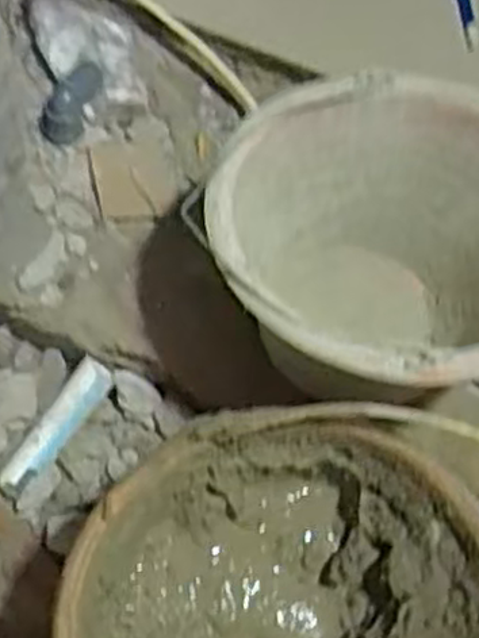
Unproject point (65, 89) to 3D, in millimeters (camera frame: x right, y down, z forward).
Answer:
(-147, -193, 803)

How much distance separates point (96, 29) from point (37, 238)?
219 millimetres

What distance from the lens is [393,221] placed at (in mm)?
800

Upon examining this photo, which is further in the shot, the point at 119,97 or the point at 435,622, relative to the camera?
the point at 119,97

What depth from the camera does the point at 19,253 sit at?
773 mm

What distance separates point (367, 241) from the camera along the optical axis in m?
0.817

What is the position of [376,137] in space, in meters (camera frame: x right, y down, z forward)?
(0.105, -0.139, 0.744)

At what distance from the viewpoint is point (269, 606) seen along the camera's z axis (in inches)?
25.08

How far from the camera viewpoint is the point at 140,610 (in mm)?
616

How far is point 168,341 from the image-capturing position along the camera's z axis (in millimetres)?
840

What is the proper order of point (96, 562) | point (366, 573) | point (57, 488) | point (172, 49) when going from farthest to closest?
point (172, 49) → point (57, 488) → point (366, 573) → point (96, 562)

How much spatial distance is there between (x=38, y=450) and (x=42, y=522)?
0.062 m

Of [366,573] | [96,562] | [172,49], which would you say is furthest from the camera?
[172,49]

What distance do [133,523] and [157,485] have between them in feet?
0.098

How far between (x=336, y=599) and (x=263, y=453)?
0.384ft

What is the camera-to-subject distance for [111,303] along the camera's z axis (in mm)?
792

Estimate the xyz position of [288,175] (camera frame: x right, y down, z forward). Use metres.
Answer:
(0.037, -0.110, 0.736)

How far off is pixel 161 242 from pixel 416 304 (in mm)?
228

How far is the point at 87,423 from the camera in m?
0.806

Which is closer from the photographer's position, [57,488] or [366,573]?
[366,573]

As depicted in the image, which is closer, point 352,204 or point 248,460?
point 248,460

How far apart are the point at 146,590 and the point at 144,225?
336 millimetres

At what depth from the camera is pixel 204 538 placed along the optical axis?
637mm
